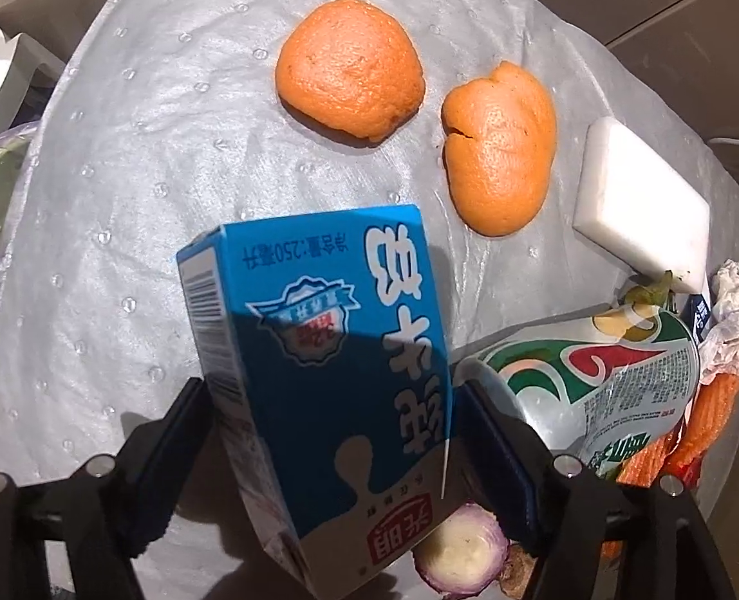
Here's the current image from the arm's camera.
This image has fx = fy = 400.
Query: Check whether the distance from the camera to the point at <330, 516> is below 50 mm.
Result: No
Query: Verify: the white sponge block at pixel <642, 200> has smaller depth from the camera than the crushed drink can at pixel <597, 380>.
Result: No
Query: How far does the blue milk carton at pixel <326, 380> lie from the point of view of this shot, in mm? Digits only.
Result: 91
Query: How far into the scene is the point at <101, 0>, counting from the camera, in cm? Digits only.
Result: 29.7
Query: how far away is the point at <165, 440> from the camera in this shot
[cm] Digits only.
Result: 7.6
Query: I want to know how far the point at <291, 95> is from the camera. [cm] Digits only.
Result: 12.2
